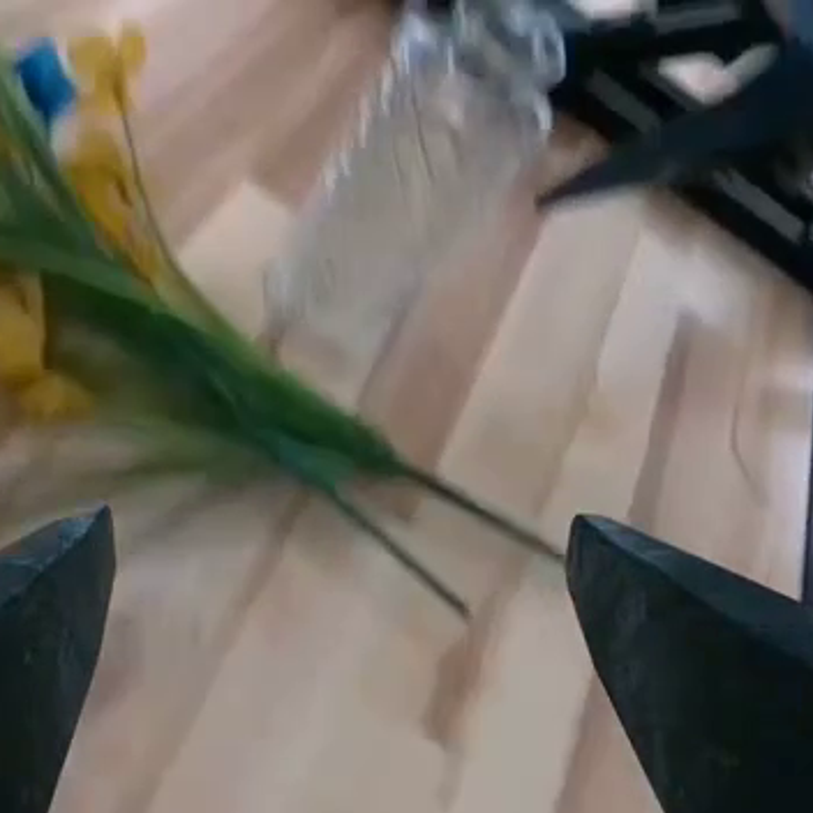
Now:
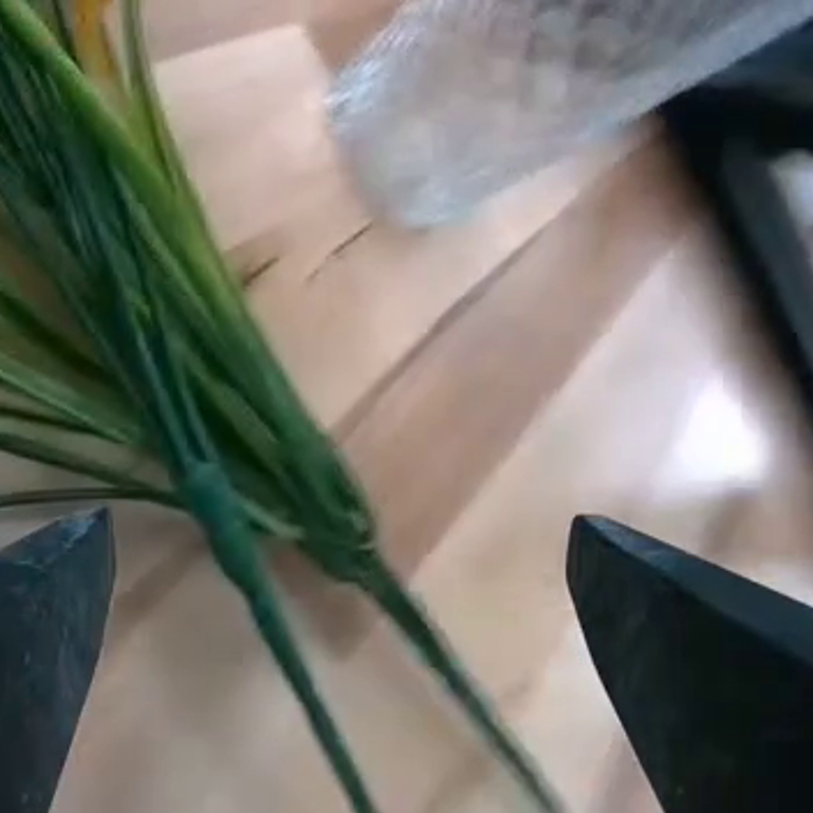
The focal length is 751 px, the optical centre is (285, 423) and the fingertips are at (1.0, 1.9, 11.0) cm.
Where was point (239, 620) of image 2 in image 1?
[340, 520]
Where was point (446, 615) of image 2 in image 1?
[462, 481]
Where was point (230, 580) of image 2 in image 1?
[328, 502]
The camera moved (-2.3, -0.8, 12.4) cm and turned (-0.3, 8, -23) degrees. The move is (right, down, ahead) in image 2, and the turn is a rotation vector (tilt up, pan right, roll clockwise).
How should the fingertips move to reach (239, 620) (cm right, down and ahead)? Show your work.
Match in image 1: (340, 520)
Lens distortion: small
Corrected for the turn = (340, 520) rotated by (0.3, -8, 23) degrees = (196, 509)
Shift in y = 509 - 620 = -111 px
Pixels from centre = 509 - 423 = 86 px
Depth = (focal length × move down - pixels from centre × move ahead) / shift = (751 × (-0.8) - 86 × 12.4) / (-111) = (-600.8 - 1066.4) / (-111) = -1667.2 / (-111) = 15.0 cm
Right of the camera = (x - centre x) × depth / focal length = (239 - 285) × 15.0 / 751 = -0.9 cm
Down from the camera = (y - centre y) × depth / focal length = (620 - 423) × 15.0 / 751 = 3.9 cm
Offset = (right, down, depth) - fingertips = (-0.9, 3.9, 15.0) - (1.0, 1.9, 11.0) = (-1.9, 2.0, 4.0) cm
Between the fingers? no
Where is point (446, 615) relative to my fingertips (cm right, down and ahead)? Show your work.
Match in image 1: (462, 481)
Lens distortion: small
Corrected for the turn = (462, 481) rotated by (0.3, -8, 23) degrees = (322, 519)
Shift in x = 322 - 446 = -124 px
Pixels from centre = 322 - 285 = 37 px
Depth = (focal length × move right - pixels from centre × move ahead) / shift = (751 × (-2.3) - 37 × 12.4) / (-124) = (-1727.3 - 458.8) / (-124) = -2186.1 / (-124) = 17.6 cm
Right of the camera = (x - centre x) × depth / focal length = (446 - 285) × 17.6 / 751 = 3.8 cm
Down from the camera = (y - centre y) × depth / focal length = (615 - 423) × 17.6 / 751 = 4.5 cm
Offset = (right, down, depth) - fingertips = (3.8, 4.5, 17.6) - (1.0, 1.9, 11.0) = (2.8, 2.6, 6.6) cm
Between the fingers? no
